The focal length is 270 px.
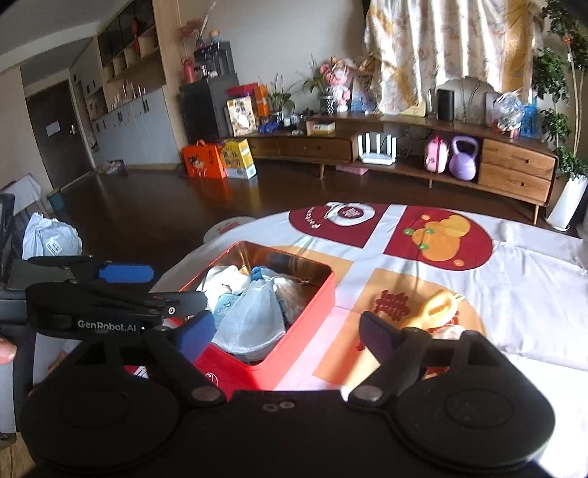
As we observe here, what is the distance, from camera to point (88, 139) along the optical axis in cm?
380.8

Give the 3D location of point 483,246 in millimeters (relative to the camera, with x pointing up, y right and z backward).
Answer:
(10, 390, -447)

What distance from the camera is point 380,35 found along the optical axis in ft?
4.059

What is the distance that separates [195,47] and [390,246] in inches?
106.40

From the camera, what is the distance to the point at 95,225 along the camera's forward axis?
2.137 m

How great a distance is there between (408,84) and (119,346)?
1.914 metres

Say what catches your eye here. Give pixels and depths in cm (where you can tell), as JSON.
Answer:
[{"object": "yellow toy", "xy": [437, 307], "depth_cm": 32.9}, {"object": "mesh pouch", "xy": [250, 320]}, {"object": "table", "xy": [533, 276]}, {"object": "red tin box", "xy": [312, 305], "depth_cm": 33.2}, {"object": "white cloth", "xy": [224, 278], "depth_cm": 38.3}]

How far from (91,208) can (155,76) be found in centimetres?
169.9

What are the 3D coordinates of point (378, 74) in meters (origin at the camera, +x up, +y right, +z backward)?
(1.142, 0.582, -1.443)

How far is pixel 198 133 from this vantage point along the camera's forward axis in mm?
2348

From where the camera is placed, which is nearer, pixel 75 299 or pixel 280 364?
pixel 75 299

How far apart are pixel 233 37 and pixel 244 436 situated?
273.0cm

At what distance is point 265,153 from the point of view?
209.8cm

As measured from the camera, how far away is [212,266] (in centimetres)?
42.4

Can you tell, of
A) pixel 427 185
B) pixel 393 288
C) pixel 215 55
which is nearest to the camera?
pixel 393 288

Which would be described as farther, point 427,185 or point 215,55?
point 215,55

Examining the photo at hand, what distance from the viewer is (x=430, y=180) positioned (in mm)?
1668

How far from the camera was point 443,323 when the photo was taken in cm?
31.7
